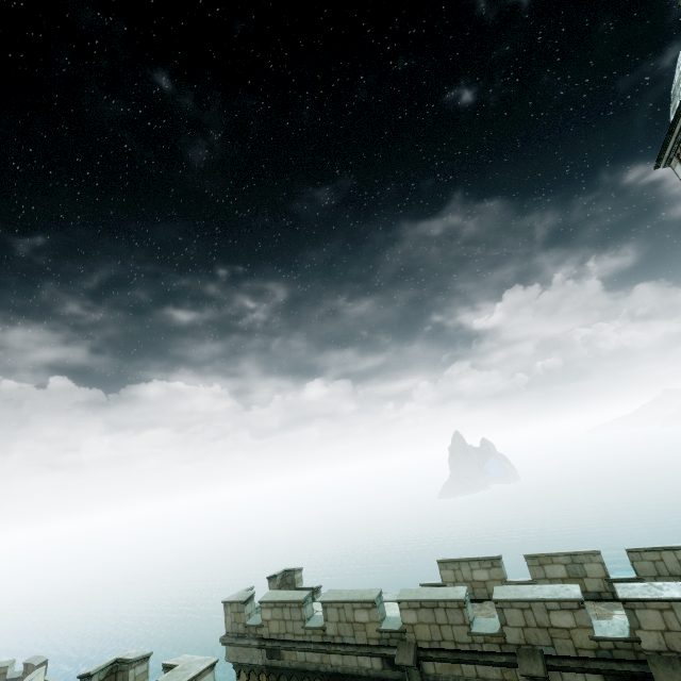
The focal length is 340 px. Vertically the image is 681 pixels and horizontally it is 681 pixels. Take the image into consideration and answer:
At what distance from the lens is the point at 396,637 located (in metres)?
10.7

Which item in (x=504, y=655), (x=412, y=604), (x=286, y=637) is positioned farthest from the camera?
(x=286, y=637)

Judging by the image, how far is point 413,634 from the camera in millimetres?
10484

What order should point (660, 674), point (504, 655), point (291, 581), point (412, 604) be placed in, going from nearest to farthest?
point (660, 674) < point (504, 655) < point (412, 604) < point (291, 581)

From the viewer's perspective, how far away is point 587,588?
11.2 meters

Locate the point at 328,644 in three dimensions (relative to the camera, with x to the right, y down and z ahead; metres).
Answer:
(-0.42, 10.39, 11.64)

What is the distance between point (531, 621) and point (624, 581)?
13.9 feet

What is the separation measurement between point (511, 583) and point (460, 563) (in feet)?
5.85

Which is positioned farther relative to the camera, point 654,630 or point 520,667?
point 520,667

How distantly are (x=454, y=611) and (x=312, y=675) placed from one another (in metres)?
6.12

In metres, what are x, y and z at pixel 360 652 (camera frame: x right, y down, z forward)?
(0.64, 10.18, 11.09)

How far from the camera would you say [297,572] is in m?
16.9

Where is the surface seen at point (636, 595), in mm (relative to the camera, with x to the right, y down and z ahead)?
(7180, 6175, 8250)

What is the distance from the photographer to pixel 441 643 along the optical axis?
10.1m

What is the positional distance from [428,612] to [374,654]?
241 cm

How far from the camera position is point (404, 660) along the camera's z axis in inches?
397

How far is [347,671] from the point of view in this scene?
1122 cm

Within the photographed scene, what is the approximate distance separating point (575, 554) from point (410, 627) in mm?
6092

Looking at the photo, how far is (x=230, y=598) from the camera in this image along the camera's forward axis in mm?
14398

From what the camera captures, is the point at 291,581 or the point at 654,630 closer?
the point at 654,630

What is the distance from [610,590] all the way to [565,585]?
129 inches

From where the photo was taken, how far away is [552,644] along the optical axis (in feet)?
28.9

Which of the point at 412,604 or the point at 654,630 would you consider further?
the point at 412,604
